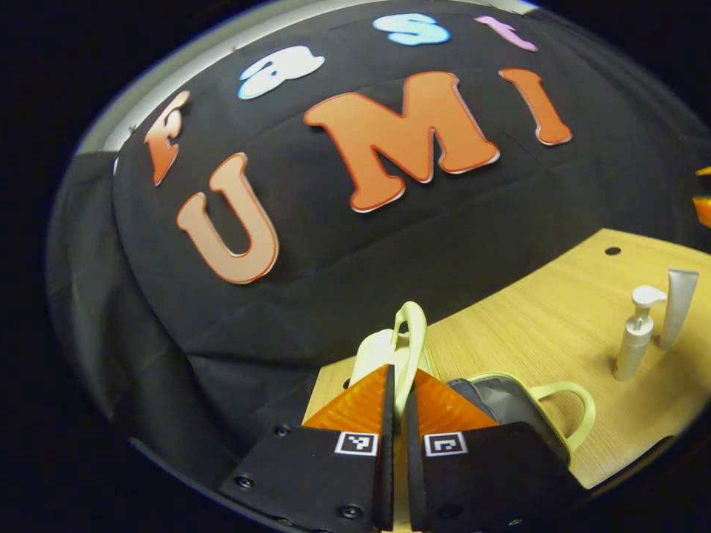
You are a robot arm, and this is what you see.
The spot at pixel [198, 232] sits 0.561 meters from the camera.
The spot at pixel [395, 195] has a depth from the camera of 0.508 meters.
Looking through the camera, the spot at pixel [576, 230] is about 0.506 meters away.
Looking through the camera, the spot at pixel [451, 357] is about 0.488 meters away.
